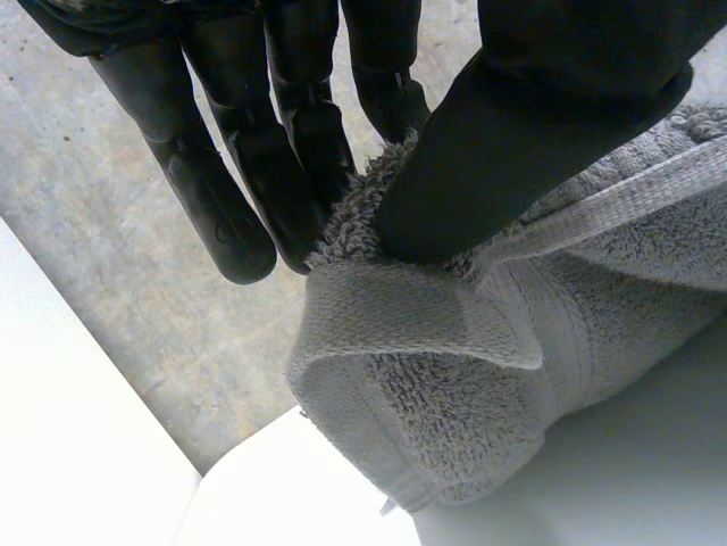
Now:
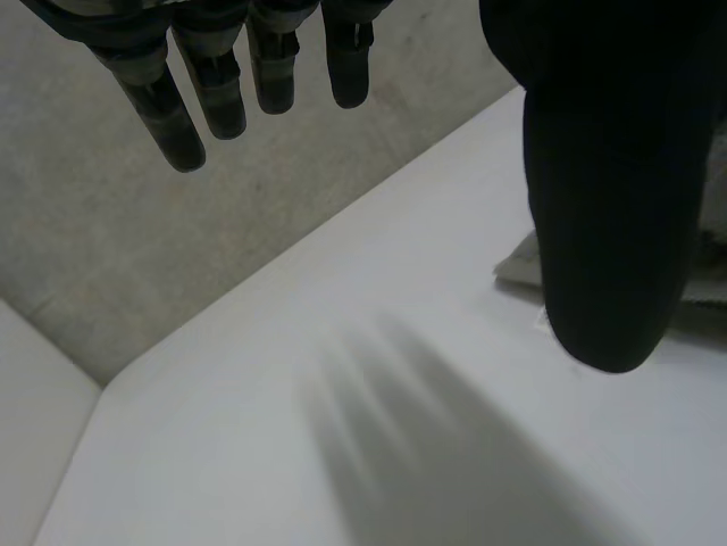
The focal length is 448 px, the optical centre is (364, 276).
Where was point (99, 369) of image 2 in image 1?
[201, 454]
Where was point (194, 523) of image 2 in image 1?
out of view
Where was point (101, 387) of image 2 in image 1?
[201, 475]
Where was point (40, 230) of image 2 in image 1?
[165, 311]
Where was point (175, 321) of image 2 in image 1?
[278, 408]
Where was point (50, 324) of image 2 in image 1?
[162, 404]
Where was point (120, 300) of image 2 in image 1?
[228, 384]
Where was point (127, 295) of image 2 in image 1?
[235, 378]
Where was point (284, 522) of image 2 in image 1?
out of view
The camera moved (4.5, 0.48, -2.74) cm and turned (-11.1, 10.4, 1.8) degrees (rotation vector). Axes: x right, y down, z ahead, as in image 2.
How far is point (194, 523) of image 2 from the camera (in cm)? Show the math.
In image 1: out of view, so can't triangulate
Estimated depth ≈ 29.8 cm
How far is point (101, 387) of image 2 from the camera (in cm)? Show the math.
In image 1: (201, 475)
Lens distortion: small
Corrected for the turn = (201, 475) rotated by (11.1, -10.4, -1.8) degrees = (122, 396)
Disparity in x = 122 - 101 = 21 px
Pixels from centre = 122 - 364 = -242 px
Depth = (focal length · move right - pixels from centre · move ahead) / disparity = (448 · 4.5 - (-242) · (-2.74)) / 21 = (2016 - 663.08) / 21 = 1352.92 / 21 = 64.4 cm
